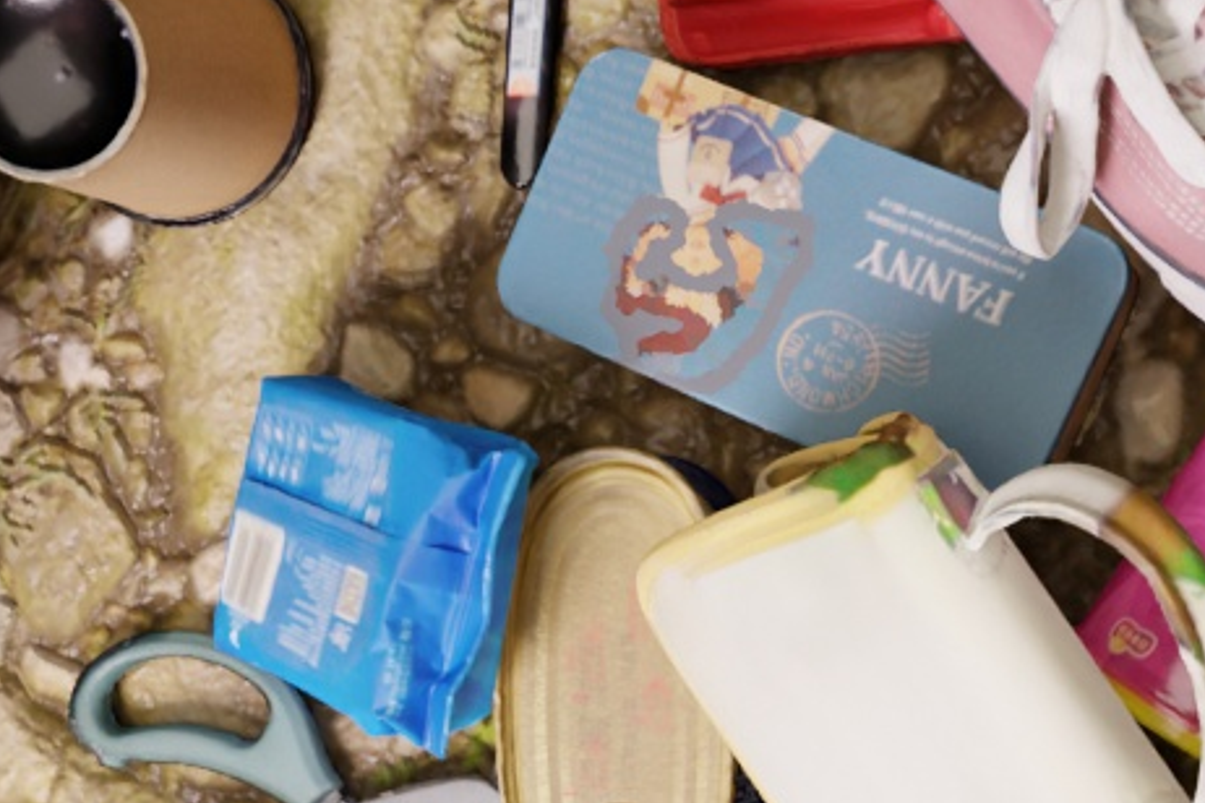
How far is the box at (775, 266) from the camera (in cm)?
68.3
